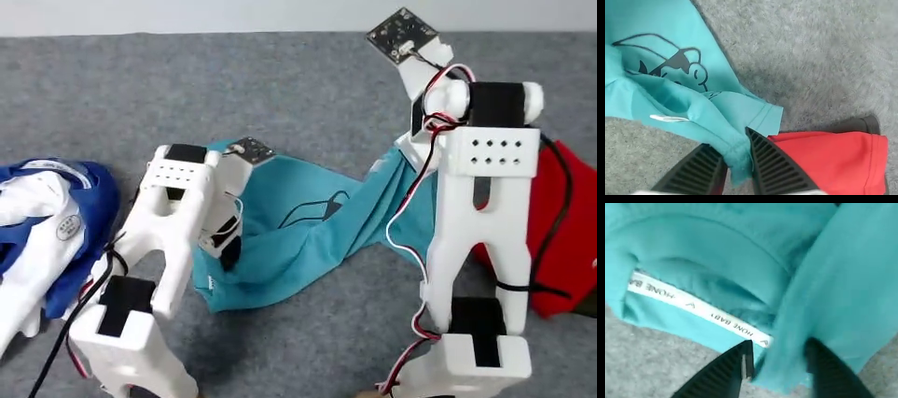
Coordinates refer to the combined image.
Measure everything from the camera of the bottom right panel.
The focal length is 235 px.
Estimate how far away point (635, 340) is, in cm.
14.1
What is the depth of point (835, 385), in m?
0.090
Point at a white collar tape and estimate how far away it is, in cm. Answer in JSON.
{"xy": [700, 309], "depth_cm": 12.4}
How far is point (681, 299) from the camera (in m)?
0.120
